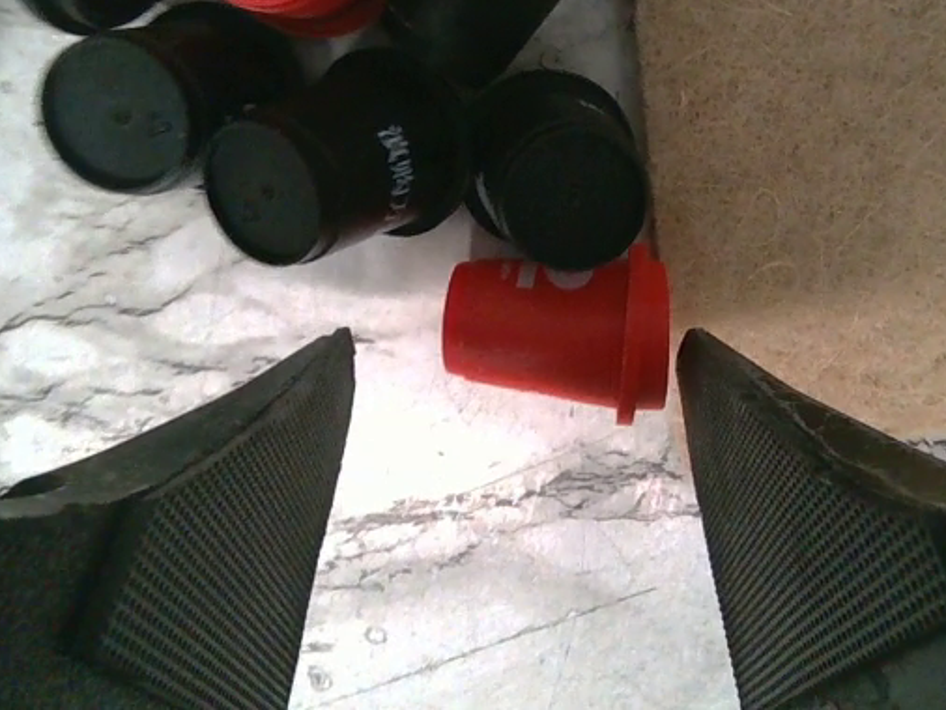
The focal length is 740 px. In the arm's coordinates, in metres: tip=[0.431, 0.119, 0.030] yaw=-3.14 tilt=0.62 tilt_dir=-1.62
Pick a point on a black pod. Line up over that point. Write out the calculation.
Black pod: at (343, 163)
Where the gripper would land: (499, 354)
Gap right in the picture ~ -0.024 m
Gap up in the picture ~ 0.042 m
Picture right, in the arm's axes = (cos(yaw), sin(yaw)) = (cos(-3.14), sin(-3.14)) = (-1.000, -0.002)
Picture up, in the arm's axes = (-sin(yaw), cos(yaw)) = (0.002, -1.000)
Move = gap right * picture right + gap up * picture up = -0.024 * (-1.000, -0.002) + 0.042 * (0.002, -1.000) = (0.024, -0.042) m
Target = tip + move = (0.431, 0.119) + (0.024, -0.042) = (0.455, 0.077) m
Distance to move = sqrt(0.024**2 + (-0.042)**2) = 0.048 m
Lined up before the move (within 0.02 m)? 0.048 >= 0.02, so no
